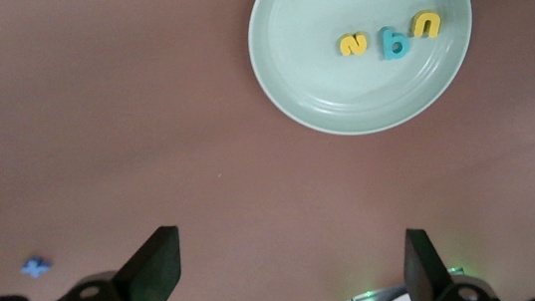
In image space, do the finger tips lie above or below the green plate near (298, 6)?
below
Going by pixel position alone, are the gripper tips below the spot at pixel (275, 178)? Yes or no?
yes
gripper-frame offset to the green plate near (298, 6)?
left by 7 mm / up by 118 mm / forward by 190 mm
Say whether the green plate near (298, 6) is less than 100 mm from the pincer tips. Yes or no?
no
